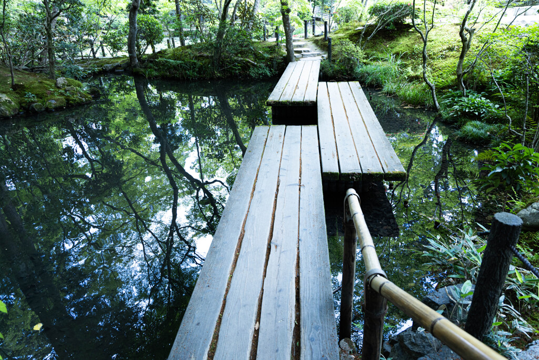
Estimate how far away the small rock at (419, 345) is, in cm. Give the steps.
Edge pixels: (390, 343), (442, 343)
Actual size ≈ 28.5 cm
Apparent size = 442 - 390 = 52 px
Focal length ≈ 310 px
Depth = focal length · actual size / apparent size = 310 · 28.5 / 52 = 169.9 cm
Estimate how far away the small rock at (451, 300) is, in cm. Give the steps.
Edge pixels: (423, 297), (464, 324)
Actual size ≈ 30.9 cm
Apparent size = √((464 - 423)² + (324 - 297)²) = 49 px
Depth = focal length · actual size / apparent size = 310 · 30.9 / 49 = 195.5 cm
